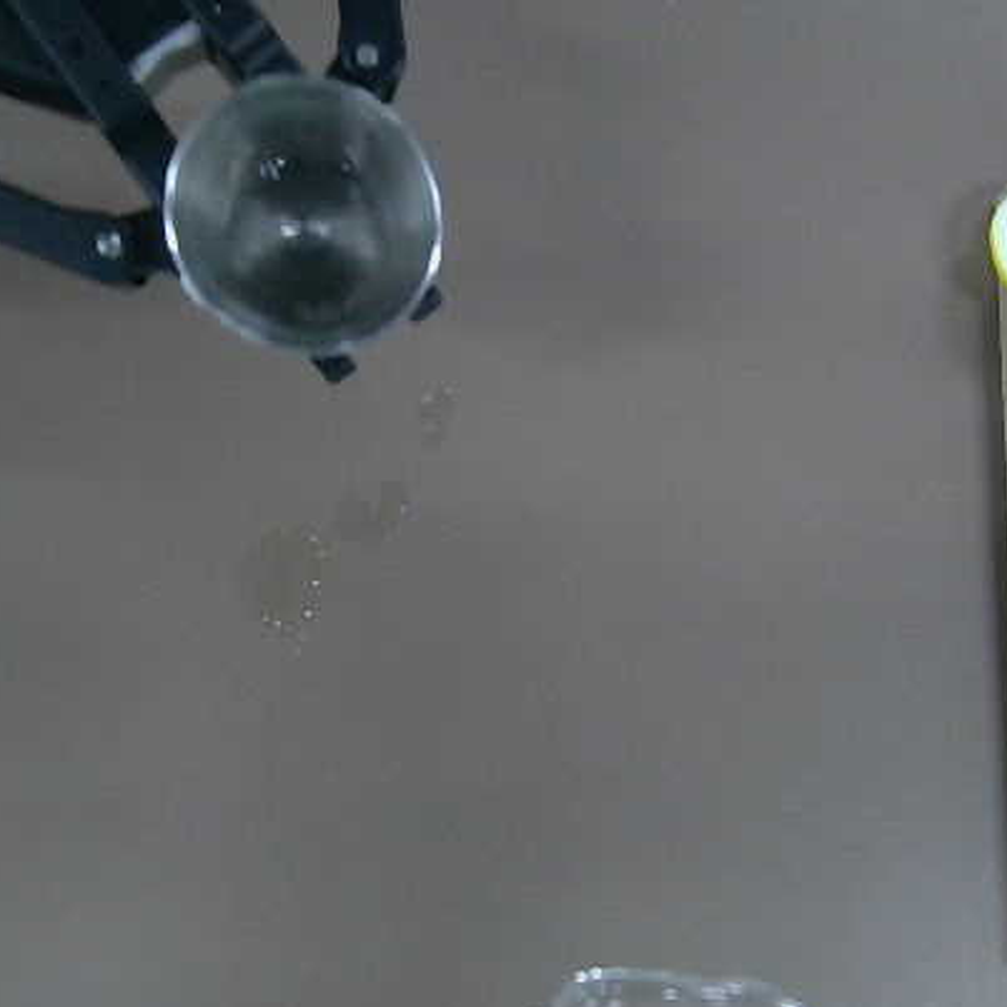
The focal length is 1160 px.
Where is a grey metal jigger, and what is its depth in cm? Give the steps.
Location: (299, 189)
Edge pixels: (186, 285), (417, 144)
Span in the image = √((417 - 186)² + (285 - 144)²) = 271 px
Physical span ≈ 4.8 cm
Depth = focal length × physical span / span in the image = 1160 × 4.8 / 271 = 20.5 cm
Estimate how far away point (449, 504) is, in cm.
44.9
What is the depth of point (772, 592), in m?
0.46
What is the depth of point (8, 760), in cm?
40.9
